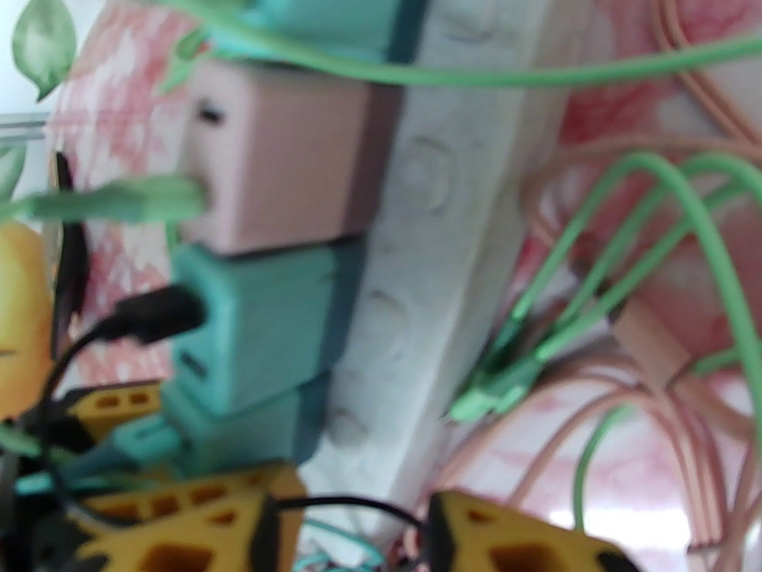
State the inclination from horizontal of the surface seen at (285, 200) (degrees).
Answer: 85
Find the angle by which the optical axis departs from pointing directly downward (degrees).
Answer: 44
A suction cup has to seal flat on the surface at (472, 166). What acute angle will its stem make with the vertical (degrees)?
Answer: 4
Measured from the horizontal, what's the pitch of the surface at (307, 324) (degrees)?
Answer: 89
